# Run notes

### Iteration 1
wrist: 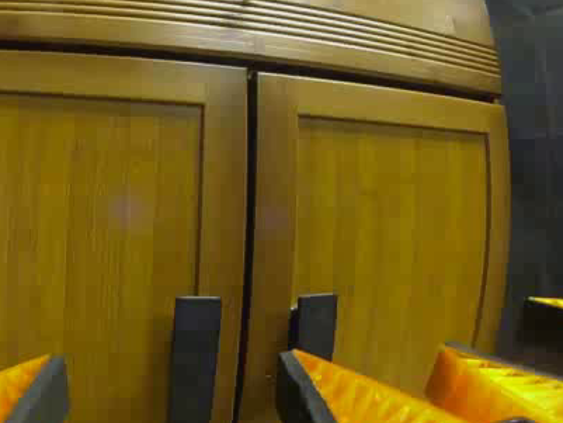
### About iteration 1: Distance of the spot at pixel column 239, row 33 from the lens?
32.0 cm


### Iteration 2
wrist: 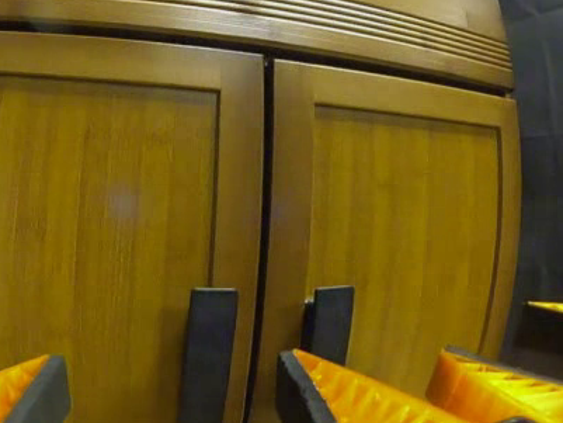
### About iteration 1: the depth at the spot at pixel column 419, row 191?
38.5 cm

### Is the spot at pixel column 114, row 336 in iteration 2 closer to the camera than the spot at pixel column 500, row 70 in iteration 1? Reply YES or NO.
YES


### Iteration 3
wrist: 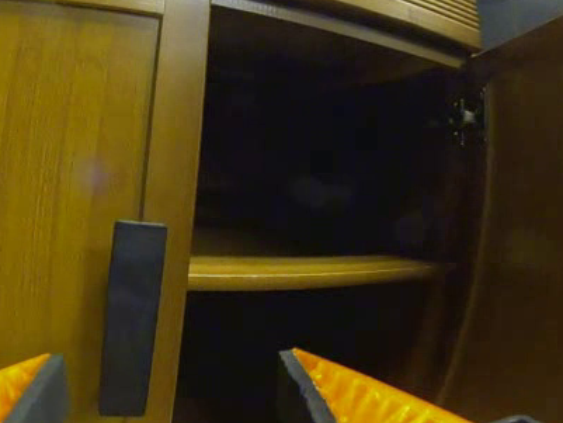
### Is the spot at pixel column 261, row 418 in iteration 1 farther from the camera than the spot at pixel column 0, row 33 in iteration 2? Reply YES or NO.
YES

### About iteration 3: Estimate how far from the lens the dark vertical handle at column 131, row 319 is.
24.3 cm

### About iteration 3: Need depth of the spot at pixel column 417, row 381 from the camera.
47.4 cm

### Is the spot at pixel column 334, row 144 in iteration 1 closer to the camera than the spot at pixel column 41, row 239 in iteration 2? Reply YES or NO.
NO

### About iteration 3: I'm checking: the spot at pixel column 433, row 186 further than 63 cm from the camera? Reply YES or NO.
NO

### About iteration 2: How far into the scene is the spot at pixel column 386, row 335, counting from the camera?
36.9 cm

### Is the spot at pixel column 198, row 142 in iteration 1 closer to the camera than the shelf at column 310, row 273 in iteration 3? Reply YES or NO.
YES

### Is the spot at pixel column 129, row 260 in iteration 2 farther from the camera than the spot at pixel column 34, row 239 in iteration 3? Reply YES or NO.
YES

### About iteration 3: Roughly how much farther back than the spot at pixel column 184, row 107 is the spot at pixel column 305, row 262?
14.4 cm

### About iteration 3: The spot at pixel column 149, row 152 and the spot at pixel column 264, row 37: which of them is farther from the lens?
the spot at pixel column 264, row 37

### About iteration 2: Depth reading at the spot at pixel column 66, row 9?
25.5 cm

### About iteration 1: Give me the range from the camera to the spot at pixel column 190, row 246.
31.5 cm

